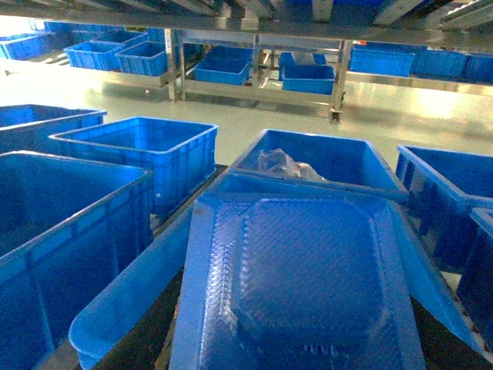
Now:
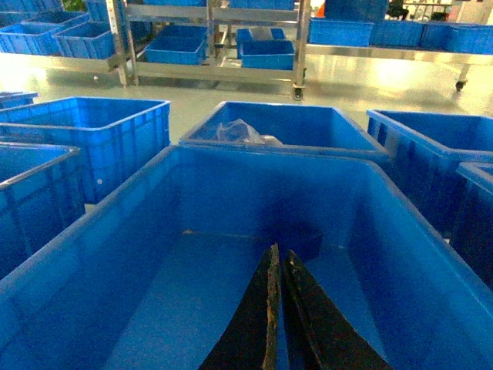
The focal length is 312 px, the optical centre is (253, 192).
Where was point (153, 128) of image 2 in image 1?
[203, 150]
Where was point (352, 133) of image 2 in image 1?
[379, 170]
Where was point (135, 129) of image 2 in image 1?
[189, 151]
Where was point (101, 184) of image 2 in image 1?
[159, 197]
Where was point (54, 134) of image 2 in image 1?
[127, 154]
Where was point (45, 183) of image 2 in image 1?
[128, 198]
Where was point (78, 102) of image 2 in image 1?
[139, 121]
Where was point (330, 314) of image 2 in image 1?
on the gripper
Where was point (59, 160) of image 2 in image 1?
[139, 181]
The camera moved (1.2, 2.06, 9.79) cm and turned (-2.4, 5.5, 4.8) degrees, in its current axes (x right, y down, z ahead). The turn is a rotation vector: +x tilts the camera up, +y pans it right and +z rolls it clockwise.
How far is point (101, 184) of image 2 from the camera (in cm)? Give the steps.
Match in image 1: (159, 197)
Lens distortion: small
Without the rotation = (159, 197) rotated by (2.4, -5.5, -4.8) degrees = (126, 193)
Shift in x = 126 − 101 = 25 px
Pixels from centre = 126 − 253 = -127 px
Depth = (focal length × move right − pixels from centre × move ahead) / shift = (312 × 1.2 − (-127) × 9.79) / 25 = (374.4 − (-1243.33)) / 25 = 1617.73 / 25 = 64.7 cm
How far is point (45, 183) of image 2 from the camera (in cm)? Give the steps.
Match in image 1: (128, 198)
Lens distortion: small
Without the rotation = (128, 198) rotated by (2.4, -5.5, -4.8) degrees = (92, 197)
Shift in x = 92 − 45 = 47 px
Pixels from centre = 92 − 253 = -161 px
Depth = (focal length × move right − pixels from centre × move ahead) / shift = (312 × 1.2 − (-161) × 9.79) / 47 = (374.4 − (-1576.19)) / 47 = 1950.59 / 47 = 41.5 cm
